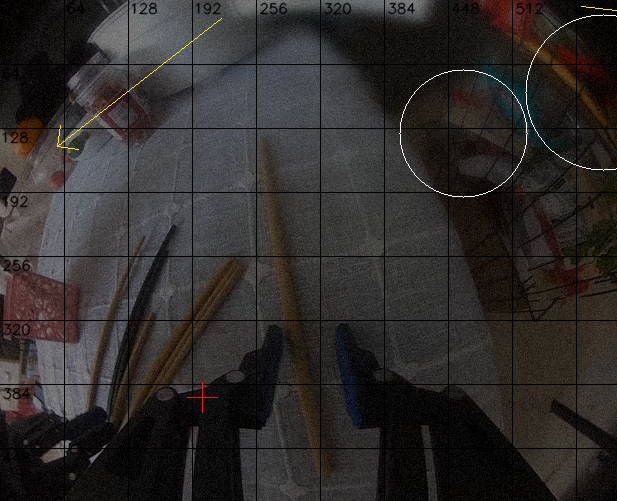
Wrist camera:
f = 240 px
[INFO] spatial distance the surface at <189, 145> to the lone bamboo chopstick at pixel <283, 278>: 7 inches
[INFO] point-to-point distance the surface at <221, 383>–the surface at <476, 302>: 5 inches
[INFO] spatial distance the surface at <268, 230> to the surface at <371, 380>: 4 inches
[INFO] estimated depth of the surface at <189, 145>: 7 inches
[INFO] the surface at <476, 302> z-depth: 5 inches
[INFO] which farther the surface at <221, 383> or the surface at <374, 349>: the surface at <374, 349>
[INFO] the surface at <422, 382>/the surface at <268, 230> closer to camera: the surface at <422, 382>
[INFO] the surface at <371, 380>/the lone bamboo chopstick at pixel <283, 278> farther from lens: the lone bamboo chopstick at pixel <283, 278>
